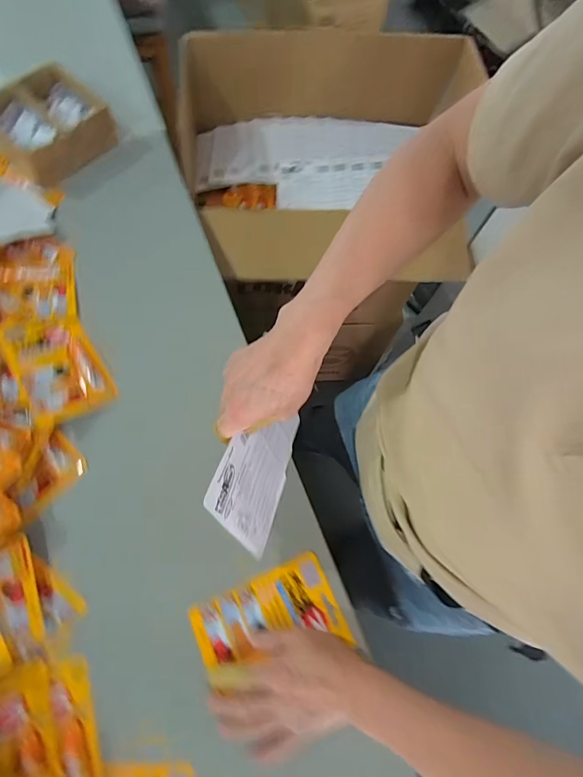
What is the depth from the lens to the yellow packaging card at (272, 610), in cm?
45.0
